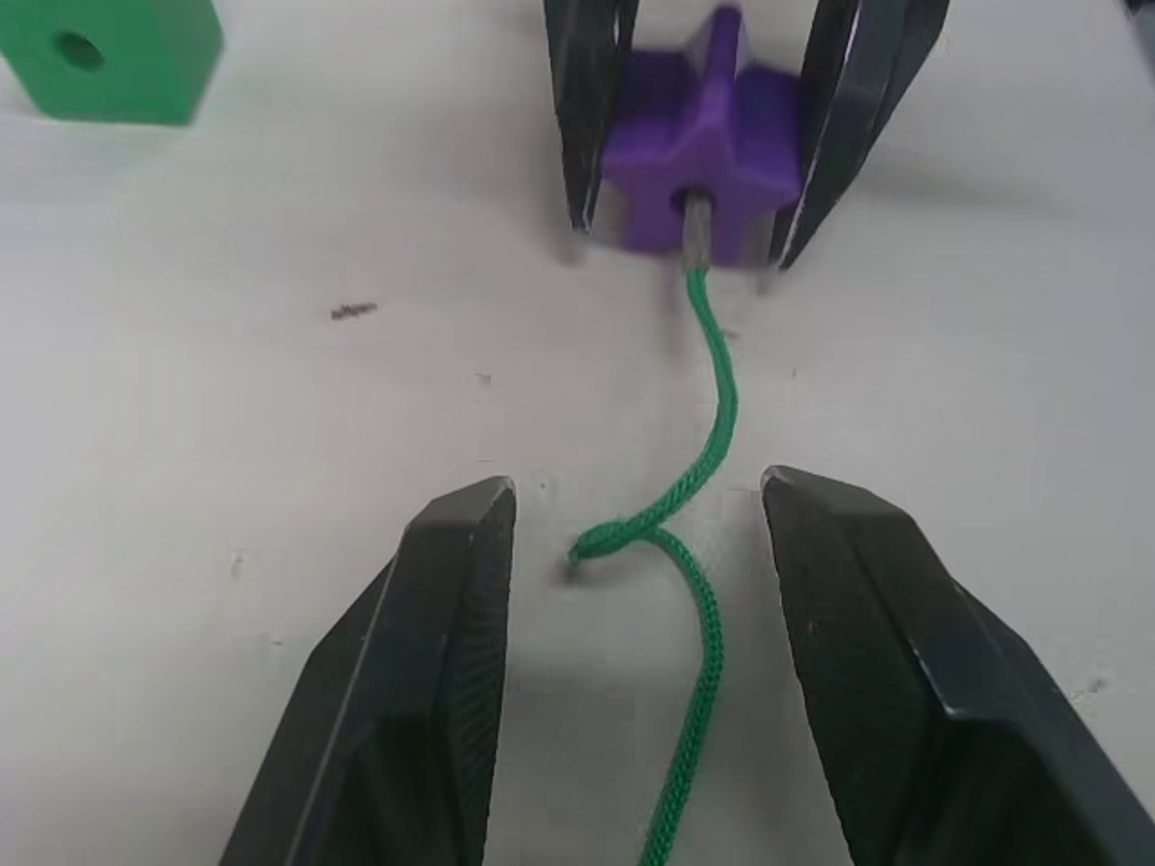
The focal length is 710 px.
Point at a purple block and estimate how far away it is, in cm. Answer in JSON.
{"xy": [711, 125], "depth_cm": 10.4}
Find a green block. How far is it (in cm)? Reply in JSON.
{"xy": [114, 62], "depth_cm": 12.9}
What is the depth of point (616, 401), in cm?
11.4
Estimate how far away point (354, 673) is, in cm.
6.2
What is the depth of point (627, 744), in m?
0.089
